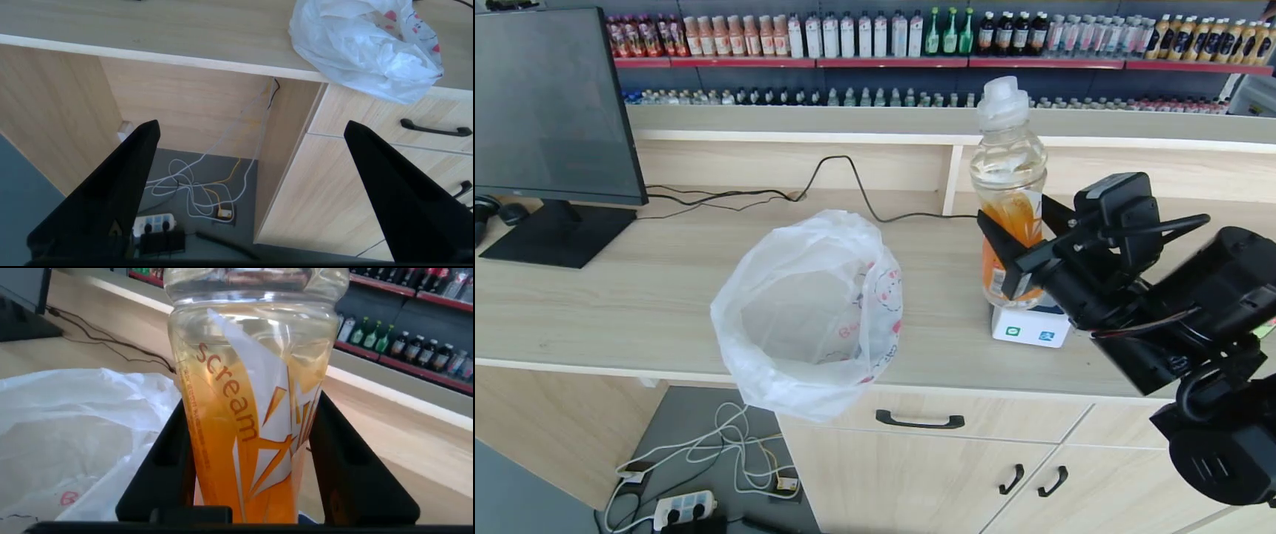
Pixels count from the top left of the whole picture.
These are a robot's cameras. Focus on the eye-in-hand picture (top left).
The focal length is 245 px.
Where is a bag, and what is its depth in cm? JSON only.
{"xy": [366, 44], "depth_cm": 32.9}
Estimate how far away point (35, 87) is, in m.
0.710
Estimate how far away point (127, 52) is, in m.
0.405
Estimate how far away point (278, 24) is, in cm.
49.9
